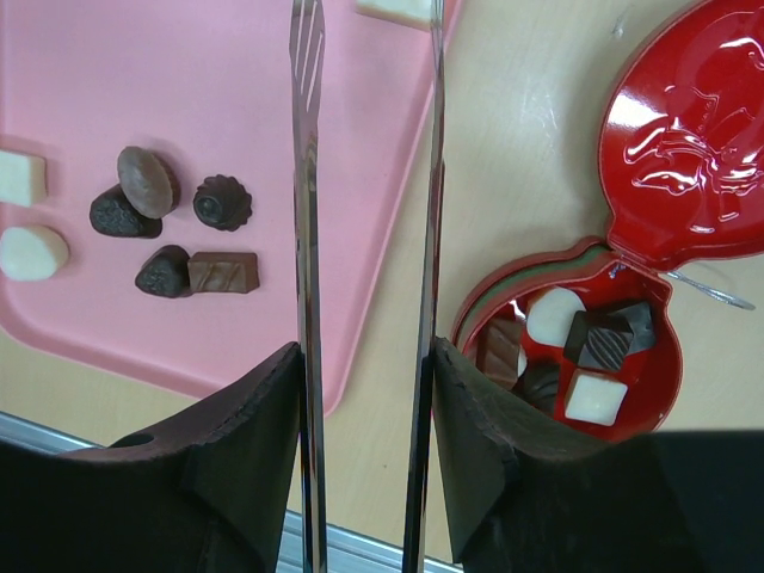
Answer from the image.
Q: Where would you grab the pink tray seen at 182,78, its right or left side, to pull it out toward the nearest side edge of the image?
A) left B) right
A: A
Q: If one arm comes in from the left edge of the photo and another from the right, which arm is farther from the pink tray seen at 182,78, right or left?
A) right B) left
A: A
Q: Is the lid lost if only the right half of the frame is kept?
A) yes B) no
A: B
